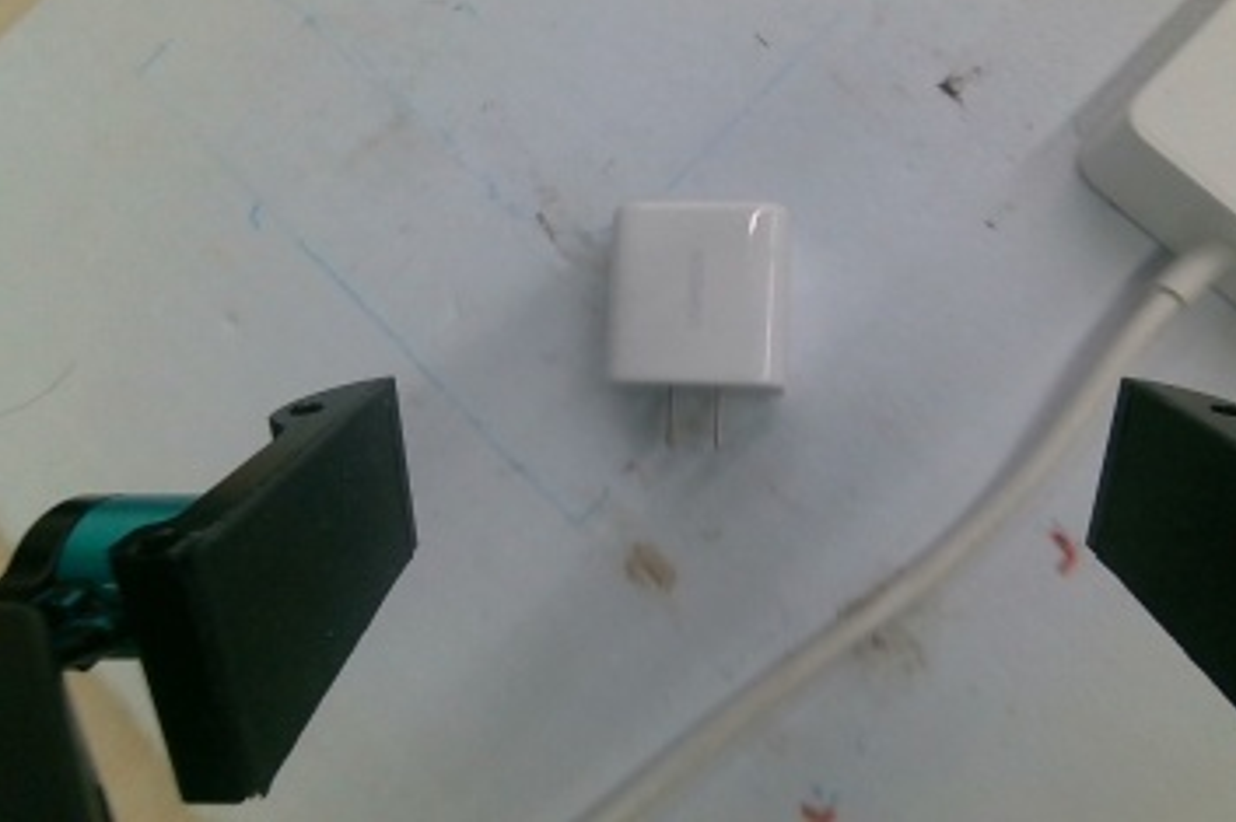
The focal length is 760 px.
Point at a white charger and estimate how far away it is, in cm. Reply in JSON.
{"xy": [702, 267], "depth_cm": 19.7}
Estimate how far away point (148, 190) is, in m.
0.24
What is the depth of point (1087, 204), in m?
0.22
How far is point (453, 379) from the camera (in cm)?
22.7
